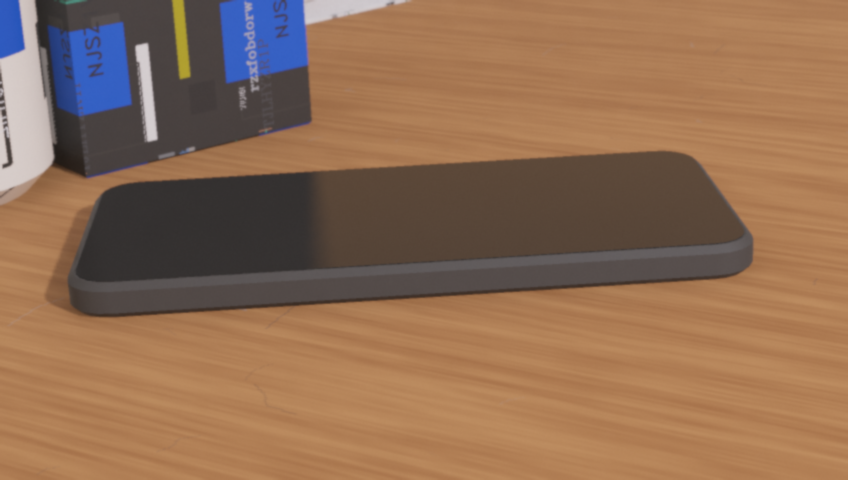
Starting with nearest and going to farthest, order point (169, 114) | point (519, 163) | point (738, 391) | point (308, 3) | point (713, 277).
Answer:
1. point (738, 391)
2. point (713, 277)
3. point (519, 163)
4. point (169, 114)
5. point (308, 3)

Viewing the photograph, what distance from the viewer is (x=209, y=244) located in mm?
384

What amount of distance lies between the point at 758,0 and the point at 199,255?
1.054 ft

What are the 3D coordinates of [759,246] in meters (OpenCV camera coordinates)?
(0.077, 0.001, 0.391)

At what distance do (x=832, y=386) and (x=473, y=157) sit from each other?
0.542ft

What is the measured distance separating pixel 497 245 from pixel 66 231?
0.114 metres

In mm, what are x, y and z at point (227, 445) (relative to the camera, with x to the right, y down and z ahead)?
(-35, 37, 308)

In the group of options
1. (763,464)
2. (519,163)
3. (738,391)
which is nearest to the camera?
(763,464)

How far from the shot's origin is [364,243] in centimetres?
38.0

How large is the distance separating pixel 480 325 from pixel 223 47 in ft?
0.514

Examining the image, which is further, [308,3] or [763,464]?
[308,3]

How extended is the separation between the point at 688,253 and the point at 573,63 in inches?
7.72

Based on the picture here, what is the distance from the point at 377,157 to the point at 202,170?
48 mm

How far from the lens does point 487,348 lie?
1.126 feet

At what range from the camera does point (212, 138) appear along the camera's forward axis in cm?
48.1

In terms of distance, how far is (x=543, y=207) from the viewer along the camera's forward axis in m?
0.398

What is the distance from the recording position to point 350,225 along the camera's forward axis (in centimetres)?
39.2

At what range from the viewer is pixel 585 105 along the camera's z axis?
508 millimetres

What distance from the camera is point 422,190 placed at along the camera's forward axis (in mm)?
413

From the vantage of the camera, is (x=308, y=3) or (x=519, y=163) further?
(x=308, y=3)

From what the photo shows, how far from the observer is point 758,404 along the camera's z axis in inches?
12.37

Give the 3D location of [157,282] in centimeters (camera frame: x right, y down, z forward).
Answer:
(-5.7, 0.9, 36.4)
